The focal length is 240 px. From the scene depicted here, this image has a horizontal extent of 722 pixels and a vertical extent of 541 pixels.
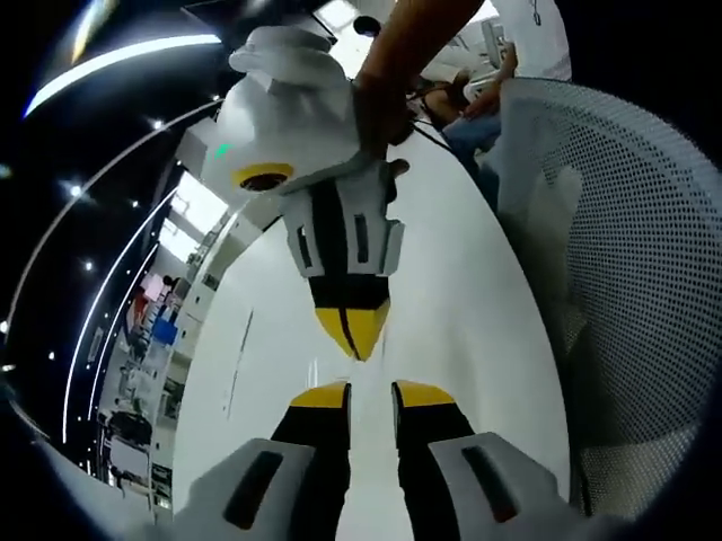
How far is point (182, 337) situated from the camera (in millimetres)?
1574

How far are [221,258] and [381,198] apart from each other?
2816 mm

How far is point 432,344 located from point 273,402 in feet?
0.916

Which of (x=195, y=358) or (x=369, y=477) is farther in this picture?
(x=195, y=358)

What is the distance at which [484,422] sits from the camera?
0.497 ft

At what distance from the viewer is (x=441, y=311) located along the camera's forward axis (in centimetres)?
24.4

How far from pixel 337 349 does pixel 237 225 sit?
2.814m

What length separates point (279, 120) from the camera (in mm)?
67

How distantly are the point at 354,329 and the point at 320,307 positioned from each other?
29 mm

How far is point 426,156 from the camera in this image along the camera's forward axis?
0.450 m

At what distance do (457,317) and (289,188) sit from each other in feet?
0.637

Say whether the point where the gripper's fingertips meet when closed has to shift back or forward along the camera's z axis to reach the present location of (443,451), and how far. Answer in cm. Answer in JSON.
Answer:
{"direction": "back", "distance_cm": 7.3}

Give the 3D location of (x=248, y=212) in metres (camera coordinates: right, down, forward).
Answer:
(-1.675, -0.853, 3.009)

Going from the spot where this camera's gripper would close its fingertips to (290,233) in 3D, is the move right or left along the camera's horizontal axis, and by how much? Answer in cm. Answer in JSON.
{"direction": "left", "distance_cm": 5.0}

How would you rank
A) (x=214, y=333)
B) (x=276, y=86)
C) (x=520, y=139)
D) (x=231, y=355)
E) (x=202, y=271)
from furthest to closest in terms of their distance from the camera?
(x=202, y=271)
(x=214, y=333)
(x=231, y=355)
(x=520, y=139)
(x=276, y=86)

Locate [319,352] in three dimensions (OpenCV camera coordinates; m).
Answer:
(-0.069, 0.116, 0.329)

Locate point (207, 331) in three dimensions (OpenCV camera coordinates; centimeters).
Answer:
(-68.1, 25.2, 82.7)

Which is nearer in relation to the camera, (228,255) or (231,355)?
(231,355)

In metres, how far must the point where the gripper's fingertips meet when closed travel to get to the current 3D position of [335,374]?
0.184

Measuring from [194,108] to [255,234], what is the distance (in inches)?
104.12

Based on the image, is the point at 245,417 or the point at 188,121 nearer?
the point at 245,417

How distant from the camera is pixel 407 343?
249 mm

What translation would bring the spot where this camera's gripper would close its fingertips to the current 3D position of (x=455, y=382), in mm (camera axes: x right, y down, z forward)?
(83, 50, 66)

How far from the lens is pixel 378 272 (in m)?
0.135

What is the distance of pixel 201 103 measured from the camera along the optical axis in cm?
245.7

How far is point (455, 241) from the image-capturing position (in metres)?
0.284

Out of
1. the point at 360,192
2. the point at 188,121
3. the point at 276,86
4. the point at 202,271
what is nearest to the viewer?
the point at 276,86
